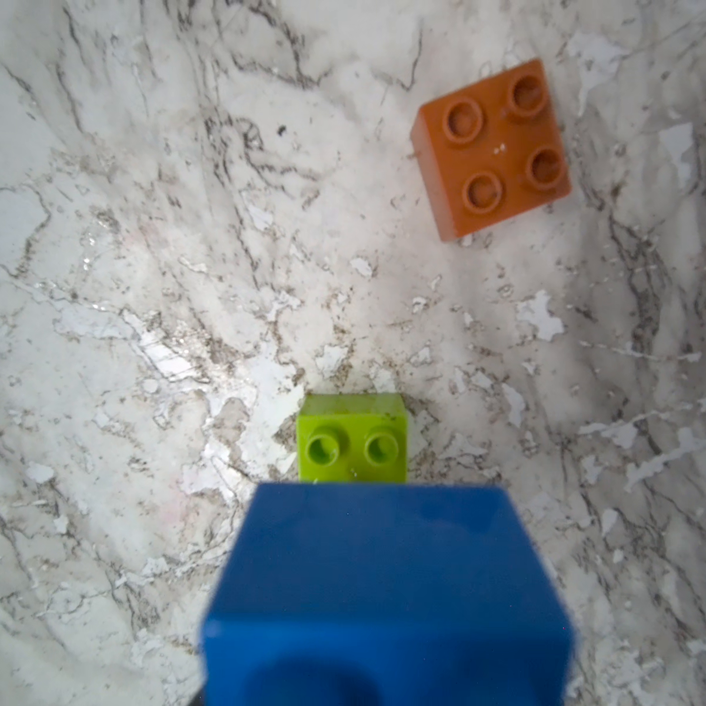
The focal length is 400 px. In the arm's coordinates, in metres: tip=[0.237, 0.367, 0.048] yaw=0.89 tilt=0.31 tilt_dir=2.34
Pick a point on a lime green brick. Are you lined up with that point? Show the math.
Lime green brick: pixel (351, 428)
Going straight down, the gripper lands at: (357, 489)
Offset right in the picture ≈ -0.003 m
Offset up in the picture ≈ 0.027 m
Picture right, in the arm's axes = (cos(yaw), sin(yaw)) = (cos(0.89), sin(0.89)) = (0.629, 0.777)
Picture up, in the arm's axes = (-sin(yaw), cos(yaw)) = (-0.777, 0.629)
Move = offset right * picture right + offset up * picture up = -0.003 * (0.629, 0.777) + 0.027 * (-0.777, 0.629) = (-0.023, 0.015) m
New position = tip + move = (0.237, 0.367) + (-0.023, 0.015) = (0.214, 0.382) m
Length of the move = sqrt((-0.023)^2 + 0.015^2) = 0.027 m
Lined up (within 0.02 m)? 0.027 >= 0.02, so no
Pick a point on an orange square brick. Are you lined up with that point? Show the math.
Orange square brick: pixel (488, 148)
Going straight down, the gripper lands at: (357, 489)
Offset right in the picture ≈ 0.031 m
Offset up in the picture ≈ 0.096 m
Picture right, in the arm's axes = (cos(yaw), sin(yaw)) = (cos(0.89), sin(0.89)) = (0.629, 0.777)
Picture up, in the arm's axes = (-sin(yaw), cos(yaw)) = (-0.777, 0.629)
Move = offset right * picture right + offset up * picture up = 0.031 * (0.629, 0.777) + 0.096 * (-0.777, 0.629) = (-0.055, 0.084) m
New position = tip + move = (0.237, 0.367) + (-0.055, 0.084) = (0.182, 0.451) m
Length of the move = sqrt((-0.055)^2 + 0.084^2) = 0.100 m
Lined up (within 0.02 m)? 0.100 >= 0.02, so no
